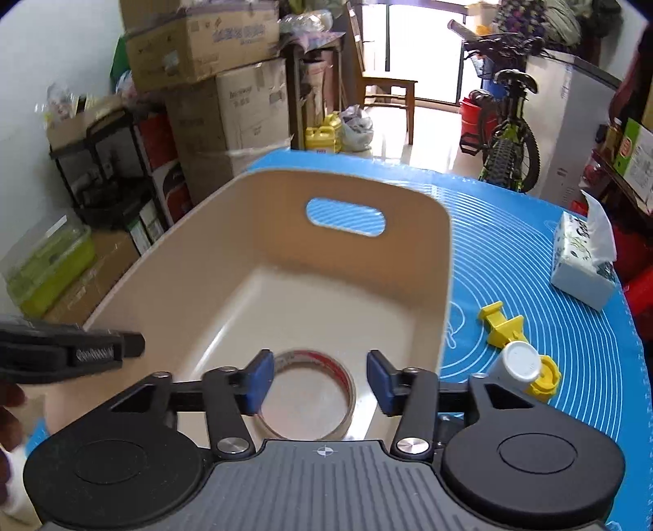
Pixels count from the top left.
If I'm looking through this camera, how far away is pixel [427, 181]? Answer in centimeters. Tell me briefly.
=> It's roughly 47.5 cm from the lens.
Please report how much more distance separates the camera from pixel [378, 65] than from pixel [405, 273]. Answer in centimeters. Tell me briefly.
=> Looks like 197.8 cm.
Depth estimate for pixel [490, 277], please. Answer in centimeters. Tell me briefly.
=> 32.2 cm from the camera.
